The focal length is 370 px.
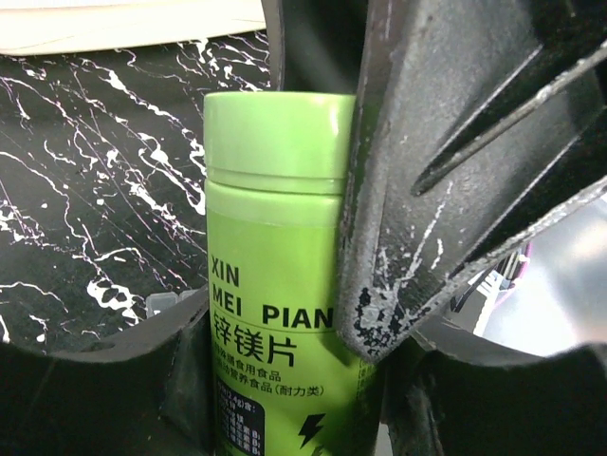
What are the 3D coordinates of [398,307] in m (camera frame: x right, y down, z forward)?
(0.018, 0.014, 0.070)

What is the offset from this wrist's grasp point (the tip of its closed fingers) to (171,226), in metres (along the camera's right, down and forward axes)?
(-0.137, -0.024, 0.234)

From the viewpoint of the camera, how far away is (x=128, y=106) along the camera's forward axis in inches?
16.49

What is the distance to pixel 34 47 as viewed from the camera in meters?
0.39

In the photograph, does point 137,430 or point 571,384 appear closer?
point 571,384

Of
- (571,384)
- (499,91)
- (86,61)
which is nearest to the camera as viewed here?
(571,384)

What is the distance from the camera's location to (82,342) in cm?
32.2

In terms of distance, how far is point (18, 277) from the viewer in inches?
12.81

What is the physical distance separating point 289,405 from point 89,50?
0.49 m

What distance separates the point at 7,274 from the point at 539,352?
0.59 m

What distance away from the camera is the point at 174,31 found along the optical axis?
0.45 metres

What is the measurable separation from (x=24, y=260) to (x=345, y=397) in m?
0.36

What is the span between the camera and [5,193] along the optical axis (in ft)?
1.14

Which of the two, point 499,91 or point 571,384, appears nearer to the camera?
point 571,384

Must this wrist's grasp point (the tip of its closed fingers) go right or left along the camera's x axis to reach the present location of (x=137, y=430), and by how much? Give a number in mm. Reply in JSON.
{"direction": "left", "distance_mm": 28}

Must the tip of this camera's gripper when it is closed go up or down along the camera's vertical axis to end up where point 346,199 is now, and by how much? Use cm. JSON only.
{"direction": "up", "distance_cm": 2.5}

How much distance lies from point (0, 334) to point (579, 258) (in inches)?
27.97

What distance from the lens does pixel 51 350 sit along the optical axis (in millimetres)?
314

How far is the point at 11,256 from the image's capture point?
33.0 cm

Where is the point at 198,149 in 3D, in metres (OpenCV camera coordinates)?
(-0.122, -0.094, 0.426)

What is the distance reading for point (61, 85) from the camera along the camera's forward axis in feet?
1.32

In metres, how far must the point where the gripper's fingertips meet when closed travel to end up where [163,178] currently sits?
0.30

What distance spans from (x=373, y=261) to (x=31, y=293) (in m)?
0.36

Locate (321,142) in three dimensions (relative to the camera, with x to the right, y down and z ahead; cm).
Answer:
(0.3, -1.6, 6.9)

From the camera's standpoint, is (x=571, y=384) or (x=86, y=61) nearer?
(x=571, y=384)

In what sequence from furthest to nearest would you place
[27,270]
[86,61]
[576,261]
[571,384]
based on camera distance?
[576,261]
[86,61]
[27,270]
[571,384]
